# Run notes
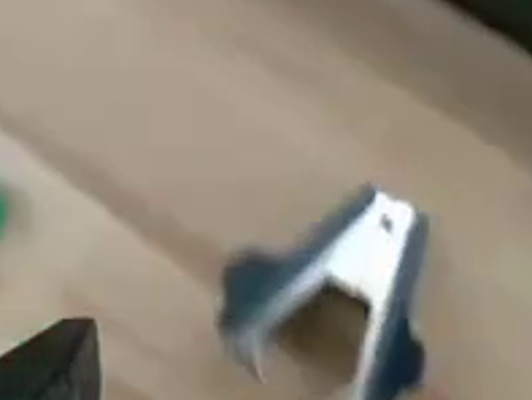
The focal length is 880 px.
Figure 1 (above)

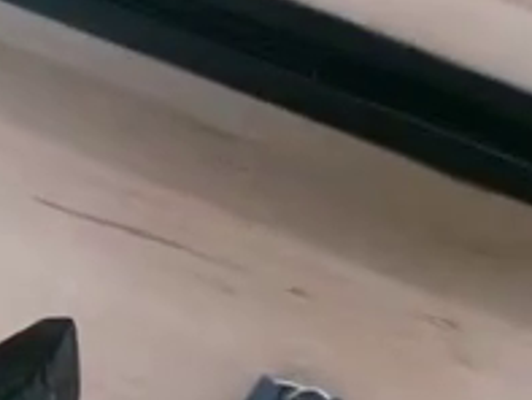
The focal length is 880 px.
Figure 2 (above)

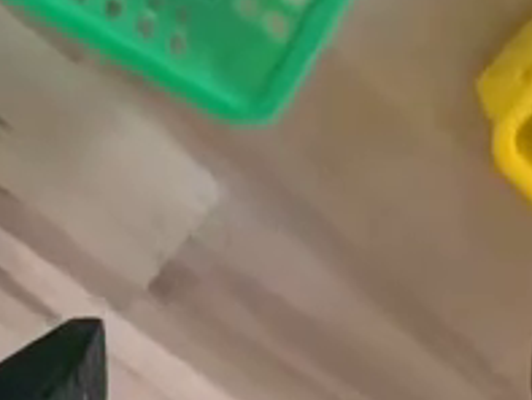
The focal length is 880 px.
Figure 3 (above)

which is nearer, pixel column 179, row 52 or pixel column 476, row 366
pixel column 179, row 52
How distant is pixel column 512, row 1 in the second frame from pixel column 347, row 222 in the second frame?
about 5.6 centimetres
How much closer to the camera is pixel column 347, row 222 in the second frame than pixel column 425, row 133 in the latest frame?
4.6 centimetres
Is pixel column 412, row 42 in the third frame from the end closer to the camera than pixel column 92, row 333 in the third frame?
no
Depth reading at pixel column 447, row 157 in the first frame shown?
about 22.6 centimetres
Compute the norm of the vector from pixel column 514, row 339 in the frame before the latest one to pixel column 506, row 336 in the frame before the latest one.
about 0.2 centimetres
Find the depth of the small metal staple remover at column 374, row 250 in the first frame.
about 21.1 centimetres
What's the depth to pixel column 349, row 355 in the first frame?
about 22.1 centimetres
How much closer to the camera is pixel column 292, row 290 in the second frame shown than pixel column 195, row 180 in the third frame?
3.8 centimetres
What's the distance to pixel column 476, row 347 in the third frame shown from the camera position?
about 25.2 centimetres
